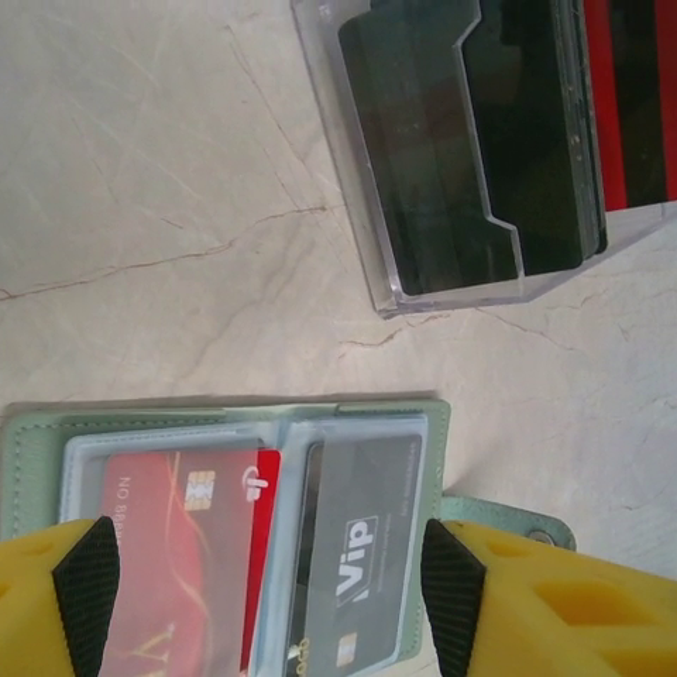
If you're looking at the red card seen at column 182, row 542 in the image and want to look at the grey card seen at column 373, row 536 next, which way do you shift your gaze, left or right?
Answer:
right
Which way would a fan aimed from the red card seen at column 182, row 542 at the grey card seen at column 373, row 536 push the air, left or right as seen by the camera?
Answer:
right
